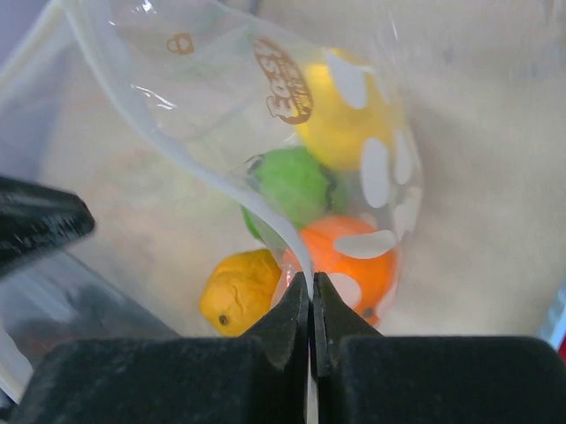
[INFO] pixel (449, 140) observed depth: 31.1 cm
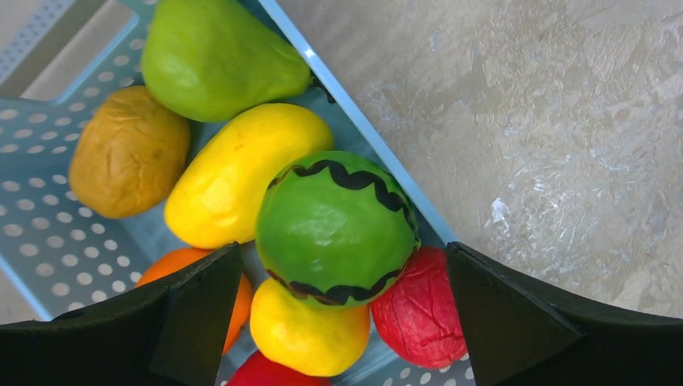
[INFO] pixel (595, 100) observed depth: 21.6 cm
